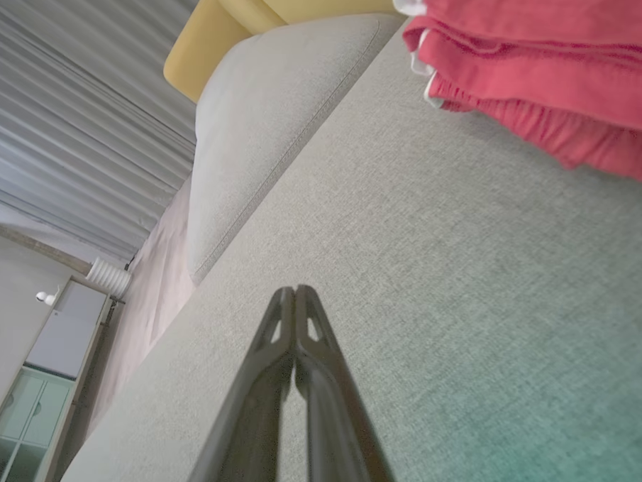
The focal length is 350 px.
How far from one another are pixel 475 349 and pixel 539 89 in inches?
3.37

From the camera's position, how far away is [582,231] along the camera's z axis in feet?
0.41

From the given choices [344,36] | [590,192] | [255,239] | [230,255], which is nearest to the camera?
[590,192]

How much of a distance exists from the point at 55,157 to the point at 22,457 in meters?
2.68

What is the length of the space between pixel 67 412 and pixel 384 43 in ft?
8.04

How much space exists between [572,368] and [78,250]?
13.456 feet

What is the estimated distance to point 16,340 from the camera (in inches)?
87.37

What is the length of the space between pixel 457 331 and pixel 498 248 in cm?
3.6

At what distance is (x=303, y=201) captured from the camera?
0.938 feet

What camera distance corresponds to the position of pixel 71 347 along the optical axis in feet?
7.17

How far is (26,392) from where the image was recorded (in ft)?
5.85

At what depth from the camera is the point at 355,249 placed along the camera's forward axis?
7.90 inches

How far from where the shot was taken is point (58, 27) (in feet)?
9.13

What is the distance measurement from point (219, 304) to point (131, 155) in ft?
11.92

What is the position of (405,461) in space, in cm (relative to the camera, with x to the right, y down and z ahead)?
(3.1, 8.0, 12.3)

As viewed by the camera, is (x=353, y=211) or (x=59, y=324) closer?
(x=353, y=211)

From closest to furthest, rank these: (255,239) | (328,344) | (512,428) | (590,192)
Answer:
1. (328,344)
2. (512,428)
3. (590,192)
4. (255,239)

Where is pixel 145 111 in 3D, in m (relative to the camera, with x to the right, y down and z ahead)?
(-1.634, -1.212, 3.228)

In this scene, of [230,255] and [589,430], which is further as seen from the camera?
[230,255]

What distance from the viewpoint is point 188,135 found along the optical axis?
340.7cm

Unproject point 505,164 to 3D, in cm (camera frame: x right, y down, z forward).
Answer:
(7.9, -3.3, 16.0)

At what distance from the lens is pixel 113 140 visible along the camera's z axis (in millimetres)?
3250

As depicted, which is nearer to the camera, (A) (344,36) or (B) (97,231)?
(A) (344,36)
